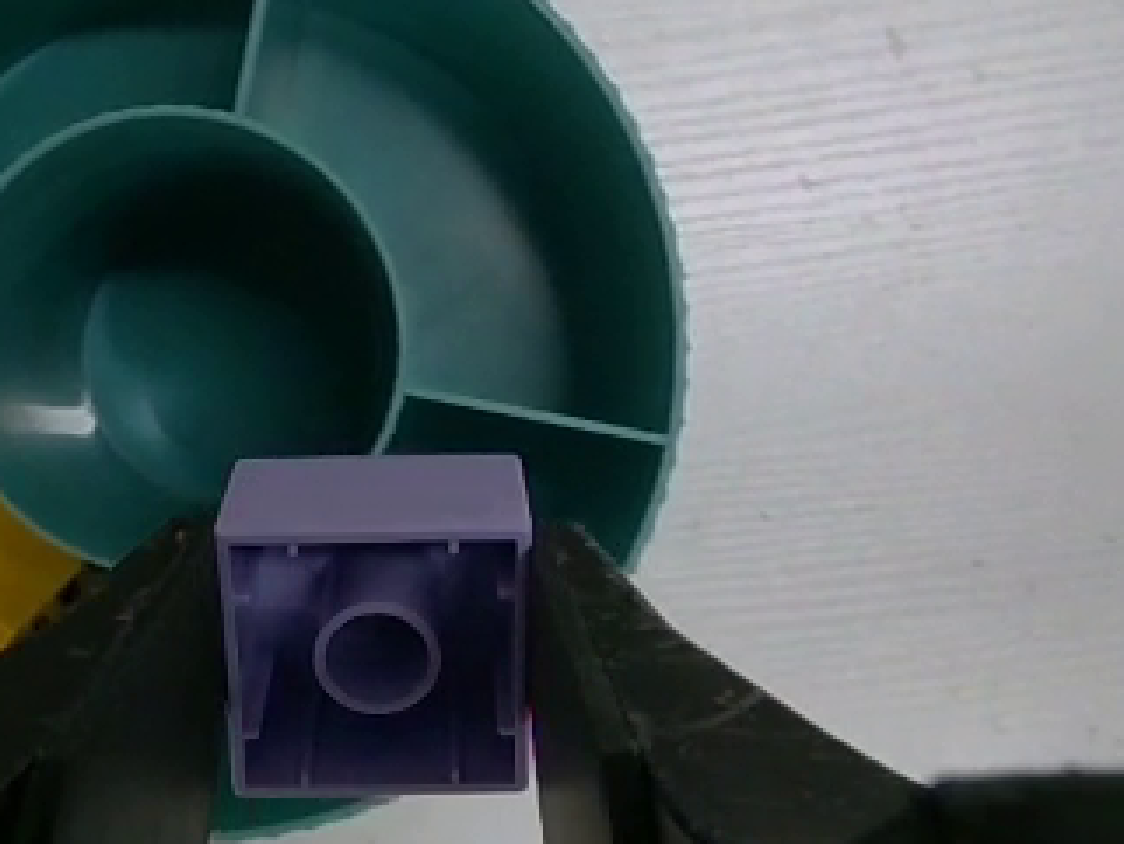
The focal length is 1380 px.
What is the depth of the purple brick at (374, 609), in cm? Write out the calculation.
True size ≈ 3.6 cm
Edge pixels: (374, 460), (374, 793)
Apparent size = 793 - 460 = 333 px
Distance = focal length · true size / apparent size = 1380 · 3.6 / 333 = 14.9 cm
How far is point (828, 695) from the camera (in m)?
0.308
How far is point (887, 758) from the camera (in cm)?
31.0
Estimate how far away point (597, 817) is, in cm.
8.4
